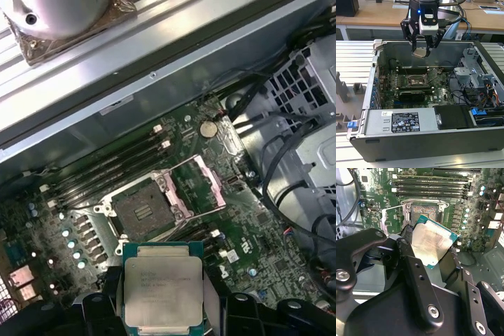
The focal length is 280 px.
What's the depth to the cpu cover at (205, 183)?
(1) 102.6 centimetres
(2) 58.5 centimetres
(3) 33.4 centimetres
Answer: 3
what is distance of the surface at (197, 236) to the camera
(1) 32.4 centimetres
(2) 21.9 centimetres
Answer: 1
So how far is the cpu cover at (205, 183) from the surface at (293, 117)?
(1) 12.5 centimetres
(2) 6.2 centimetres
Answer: 1
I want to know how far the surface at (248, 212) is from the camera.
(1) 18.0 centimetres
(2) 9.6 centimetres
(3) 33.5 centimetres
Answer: 3
